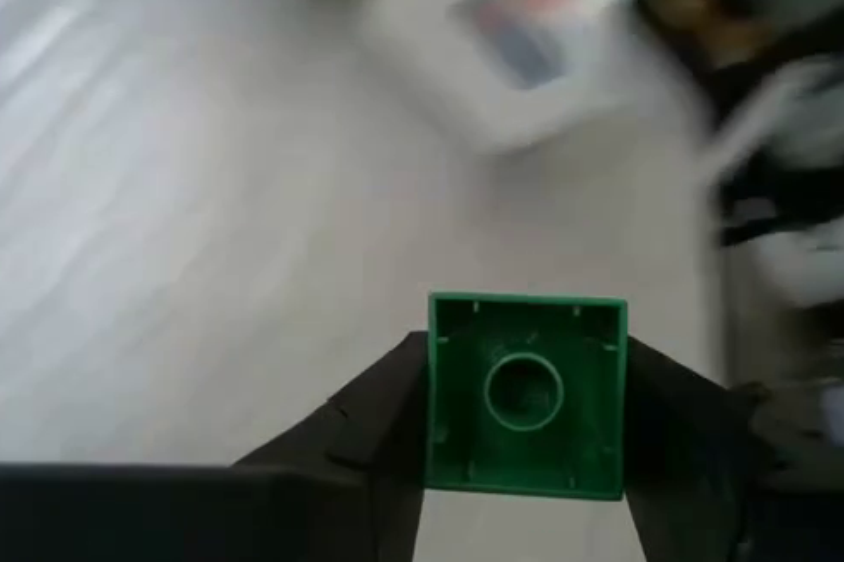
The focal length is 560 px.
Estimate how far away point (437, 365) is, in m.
0.09
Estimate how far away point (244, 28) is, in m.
0.23
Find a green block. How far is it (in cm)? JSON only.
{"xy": [526, 349], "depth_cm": 9.6}
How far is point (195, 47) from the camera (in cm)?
21.7
